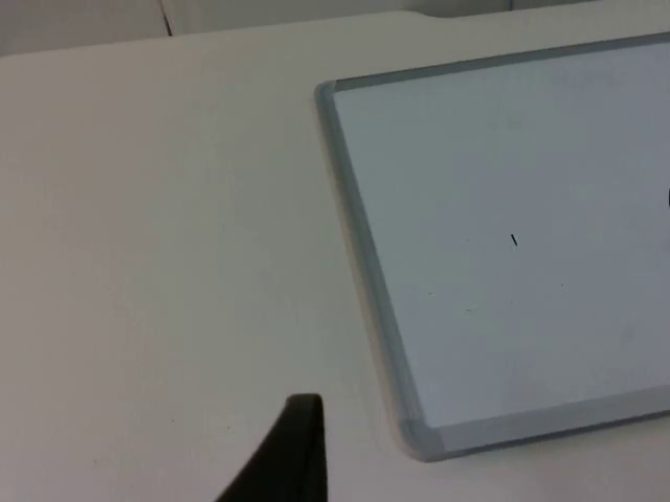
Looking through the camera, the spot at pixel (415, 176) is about 21.6 inches away.
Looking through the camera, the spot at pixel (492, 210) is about 20.4 inches away.
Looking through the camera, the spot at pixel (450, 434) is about 15.7 inches away.
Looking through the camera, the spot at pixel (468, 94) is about 24.3 inches away.
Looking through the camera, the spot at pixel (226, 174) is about 22.2 inches away.
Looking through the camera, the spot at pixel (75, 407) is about 16.6 inches away.
